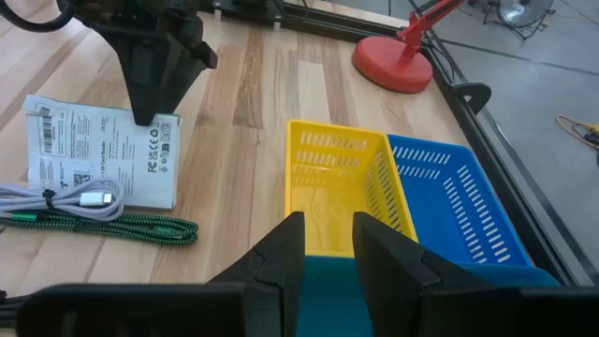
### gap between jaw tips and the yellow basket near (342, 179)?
255 mm

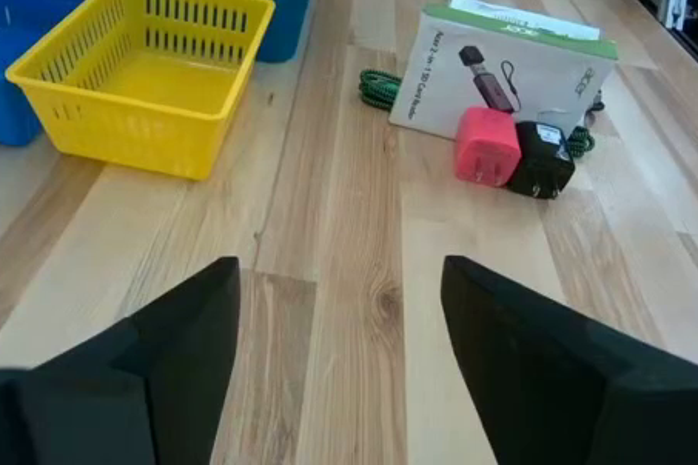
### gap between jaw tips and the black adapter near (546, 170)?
235 mm

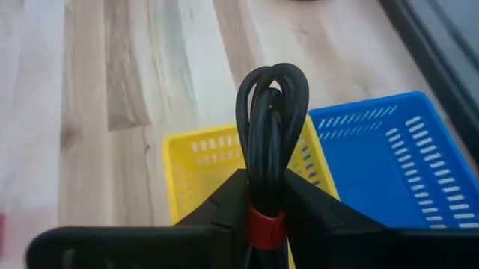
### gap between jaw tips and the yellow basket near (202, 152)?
102 mm

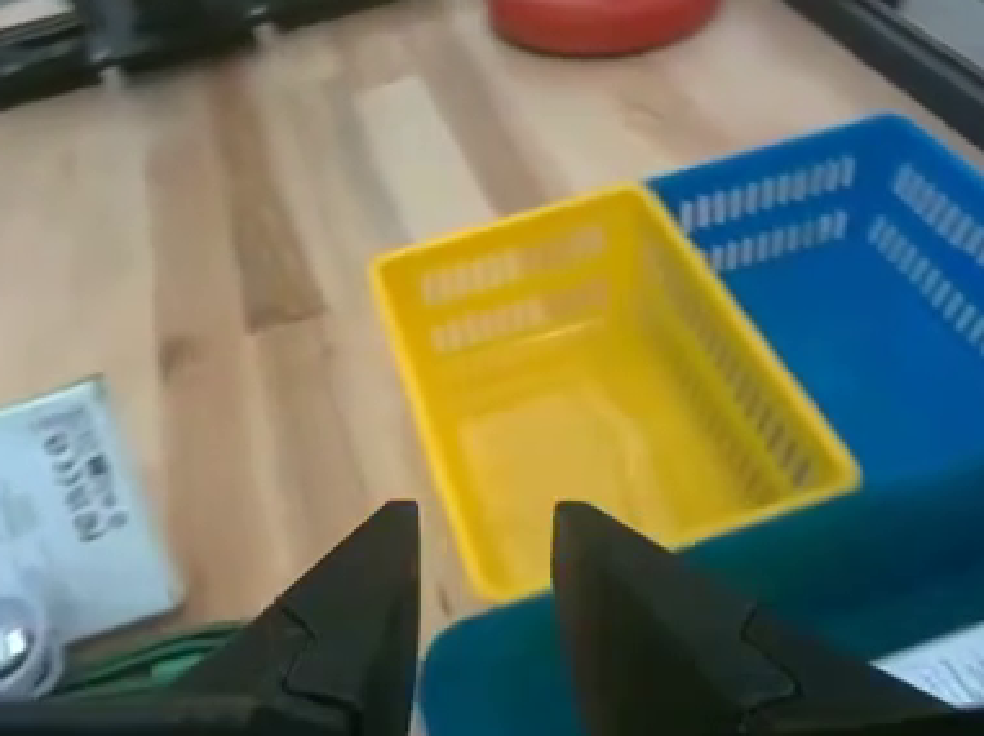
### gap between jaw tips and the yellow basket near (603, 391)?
238 mm

